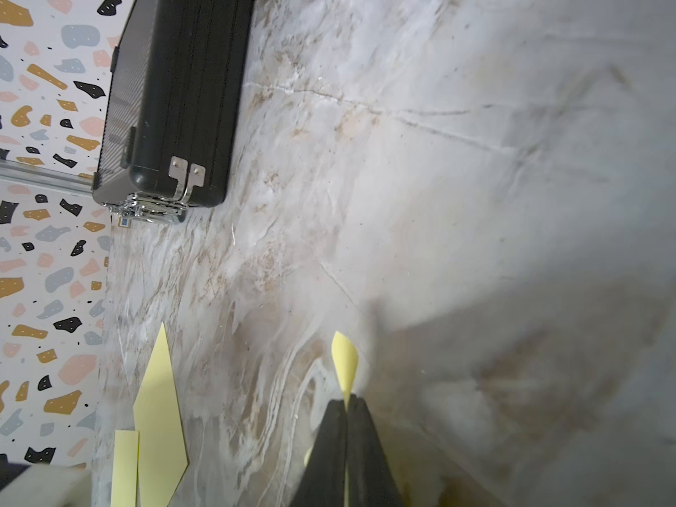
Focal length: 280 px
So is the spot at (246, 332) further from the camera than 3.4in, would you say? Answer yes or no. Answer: yes
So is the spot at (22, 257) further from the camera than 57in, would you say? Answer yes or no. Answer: no
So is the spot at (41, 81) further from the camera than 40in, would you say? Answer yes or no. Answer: no
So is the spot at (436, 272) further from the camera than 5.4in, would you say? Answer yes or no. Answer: no
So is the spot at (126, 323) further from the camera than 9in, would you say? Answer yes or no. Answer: yes
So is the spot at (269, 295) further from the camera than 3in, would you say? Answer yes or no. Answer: yes
